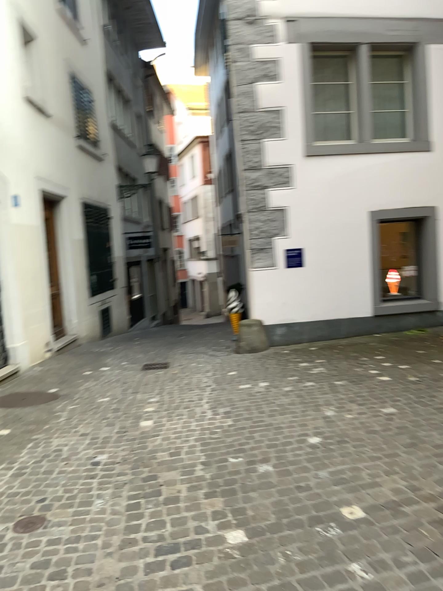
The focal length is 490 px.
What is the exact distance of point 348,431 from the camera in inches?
136

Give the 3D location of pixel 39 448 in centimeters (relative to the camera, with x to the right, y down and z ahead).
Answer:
(-137, 120, 373)

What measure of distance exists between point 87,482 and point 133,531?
72 centimetres

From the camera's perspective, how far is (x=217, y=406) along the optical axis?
4414 millimetres

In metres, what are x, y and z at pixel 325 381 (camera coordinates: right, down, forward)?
(1.03, 0.90, 4.85)

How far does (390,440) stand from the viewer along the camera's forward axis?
3.21m

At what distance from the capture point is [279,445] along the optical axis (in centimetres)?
334

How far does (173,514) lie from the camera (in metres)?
2.58

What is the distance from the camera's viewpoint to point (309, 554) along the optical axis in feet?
6.97

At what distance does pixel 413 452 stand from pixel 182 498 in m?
1.42

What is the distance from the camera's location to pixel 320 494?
261 cm

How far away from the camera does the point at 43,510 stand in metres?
2.74

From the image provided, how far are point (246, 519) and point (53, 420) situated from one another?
8.30 ft

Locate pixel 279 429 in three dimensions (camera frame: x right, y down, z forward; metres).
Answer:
(0.43, 1.04, 3.65)

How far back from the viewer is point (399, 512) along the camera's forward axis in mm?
2361
